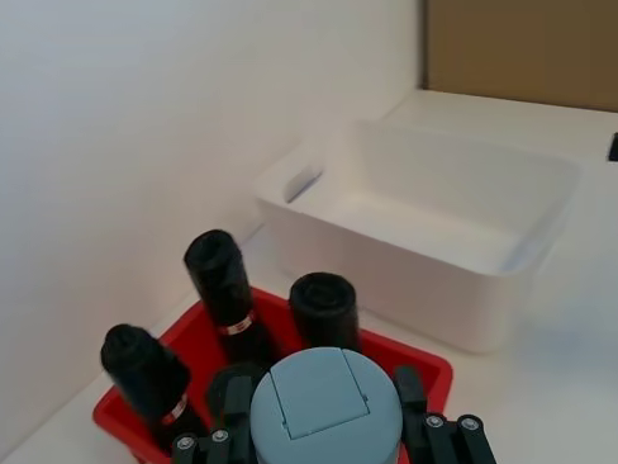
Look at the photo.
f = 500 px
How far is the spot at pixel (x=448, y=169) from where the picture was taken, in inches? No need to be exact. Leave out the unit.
23
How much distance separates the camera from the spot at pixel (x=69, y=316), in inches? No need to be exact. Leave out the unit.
19
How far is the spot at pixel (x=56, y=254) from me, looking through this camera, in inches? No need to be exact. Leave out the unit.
17
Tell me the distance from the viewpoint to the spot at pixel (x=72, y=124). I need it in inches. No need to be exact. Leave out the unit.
17
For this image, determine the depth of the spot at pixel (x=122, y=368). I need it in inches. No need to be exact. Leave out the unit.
13
